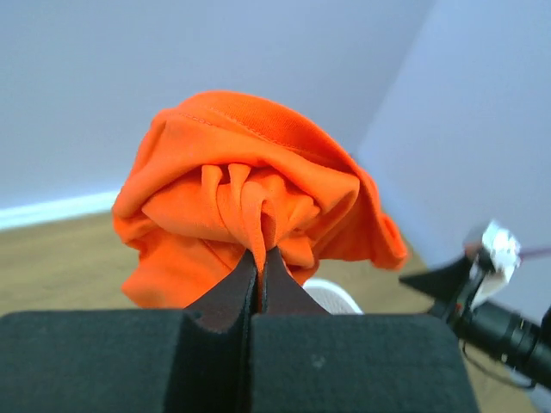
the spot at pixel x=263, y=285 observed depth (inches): 4.0
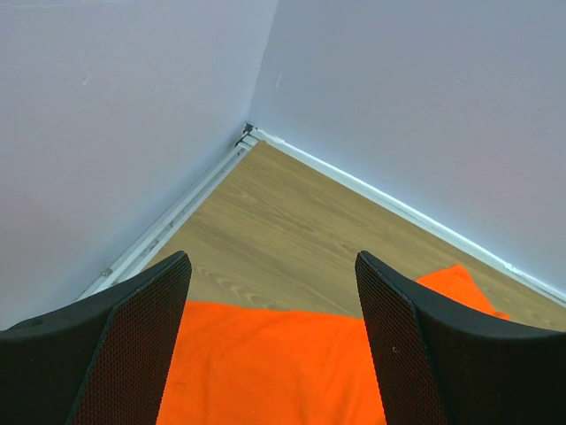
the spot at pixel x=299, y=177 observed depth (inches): 26.0
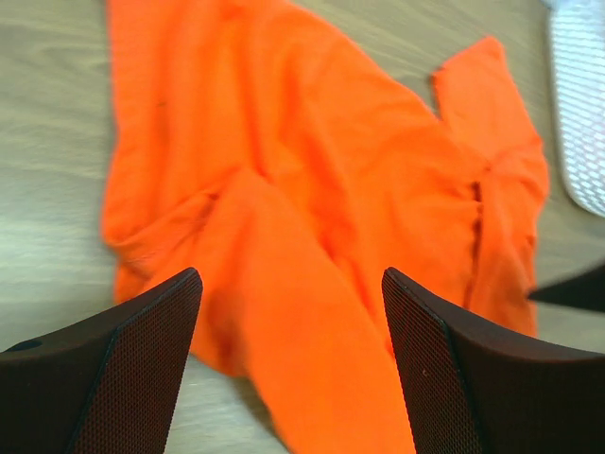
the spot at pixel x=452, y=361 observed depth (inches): 3.2
